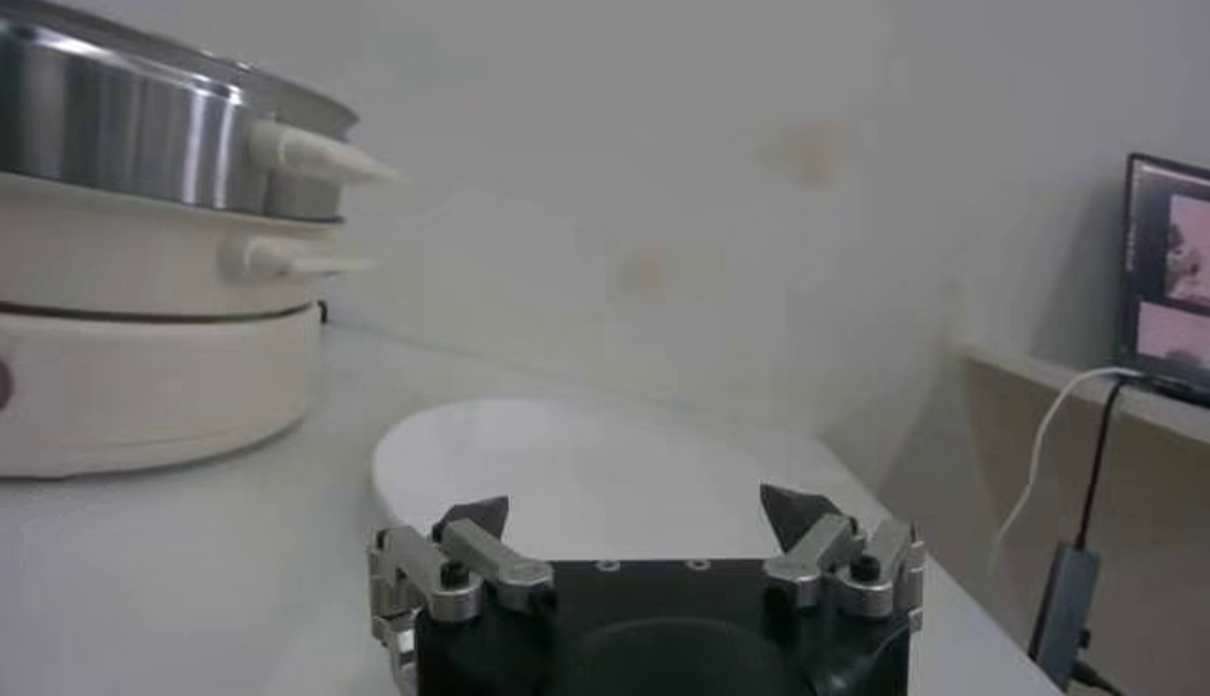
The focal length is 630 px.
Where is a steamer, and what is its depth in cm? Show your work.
Location: (154, 284)
Opposite edges: (196, 50), (196, 458)
Apparent size = 458 - 50 = 408 px
Real size ≈ 21.7 cm
Distance from the camera = focal length × real size / apparent size = 630 × 21.7 / 408 = 33.5 cm
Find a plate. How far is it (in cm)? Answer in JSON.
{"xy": [570, 454], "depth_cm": 50.2}
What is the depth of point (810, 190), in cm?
70.2
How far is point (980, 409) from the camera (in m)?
0.742
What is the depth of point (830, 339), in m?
0.733
